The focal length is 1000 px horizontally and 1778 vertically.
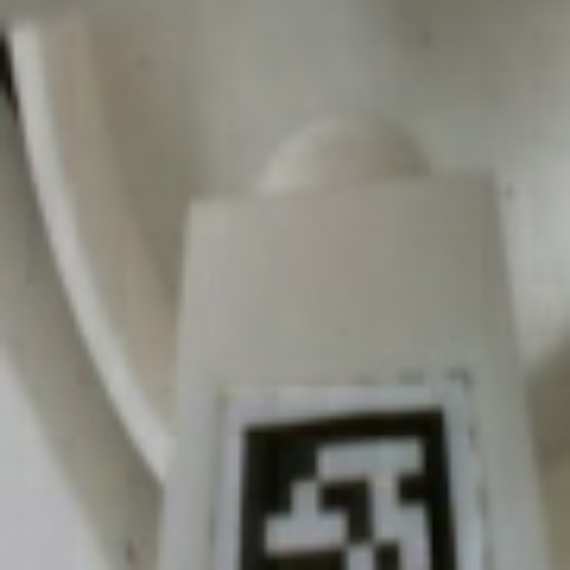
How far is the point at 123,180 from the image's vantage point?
14.0 centimetres

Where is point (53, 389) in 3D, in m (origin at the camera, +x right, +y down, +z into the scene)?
(-0.030, 0.008, 0.131)

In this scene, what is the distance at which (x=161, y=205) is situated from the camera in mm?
142

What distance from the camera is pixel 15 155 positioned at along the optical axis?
0.14 meters

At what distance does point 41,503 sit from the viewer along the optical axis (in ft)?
0.43

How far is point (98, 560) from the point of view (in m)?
0.13

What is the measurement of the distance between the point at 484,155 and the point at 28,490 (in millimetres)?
67

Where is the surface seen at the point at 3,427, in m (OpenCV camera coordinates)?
(-0.036, 0.010, 0.129)

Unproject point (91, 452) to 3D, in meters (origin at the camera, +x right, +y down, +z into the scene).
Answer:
(-0.026, 0.013, 0.132)

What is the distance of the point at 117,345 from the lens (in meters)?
0.12

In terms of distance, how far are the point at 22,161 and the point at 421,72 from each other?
0.187 ft

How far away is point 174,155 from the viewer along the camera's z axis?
0.14m

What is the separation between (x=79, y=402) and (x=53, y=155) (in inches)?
0.87

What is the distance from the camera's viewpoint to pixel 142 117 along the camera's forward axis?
0.14 m

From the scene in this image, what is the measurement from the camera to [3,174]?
139 millimetres
